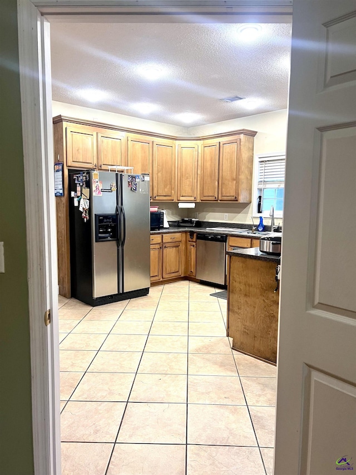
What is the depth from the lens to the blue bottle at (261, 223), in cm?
499.6
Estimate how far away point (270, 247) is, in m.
2.762
